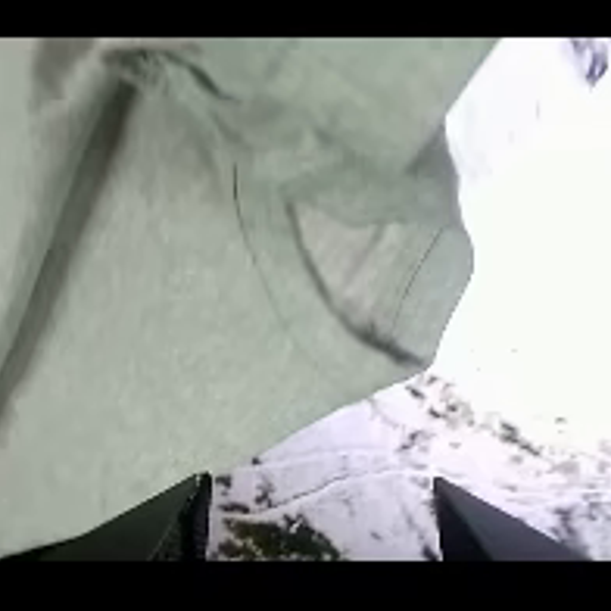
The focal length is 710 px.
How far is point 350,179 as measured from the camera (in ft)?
1.10

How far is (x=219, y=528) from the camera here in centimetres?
40.9

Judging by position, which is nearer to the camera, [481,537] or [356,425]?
[481,537]

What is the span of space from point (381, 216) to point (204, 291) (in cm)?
9.8

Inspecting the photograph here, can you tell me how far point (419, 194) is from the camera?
333 millimetres

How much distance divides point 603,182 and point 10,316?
0.30m

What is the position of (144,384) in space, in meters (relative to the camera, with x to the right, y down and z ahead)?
(-0.088, 0.043, 0.386)

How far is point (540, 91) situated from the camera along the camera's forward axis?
31.0 cm

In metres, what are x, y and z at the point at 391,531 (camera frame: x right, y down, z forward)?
(0.046, 0.120, 0.377)

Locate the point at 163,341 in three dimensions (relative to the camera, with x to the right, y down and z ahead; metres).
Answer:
(-0.075, 0.019, 0.376)

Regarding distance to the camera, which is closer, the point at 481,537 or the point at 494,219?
the point at 481,537

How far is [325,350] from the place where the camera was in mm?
360

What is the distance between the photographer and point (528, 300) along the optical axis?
33.3cm

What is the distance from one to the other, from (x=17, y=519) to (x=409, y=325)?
0.882ft

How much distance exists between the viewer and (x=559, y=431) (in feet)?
1.12

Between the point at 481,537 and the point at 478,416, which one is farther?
the point at 478,416

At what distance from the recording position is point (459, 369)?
0.35 m

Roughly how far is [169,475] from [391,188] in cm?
20.3

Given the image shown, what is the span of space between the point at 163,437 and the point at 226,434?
0.04m

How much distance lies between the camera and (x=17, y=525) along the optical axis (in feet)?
1.40
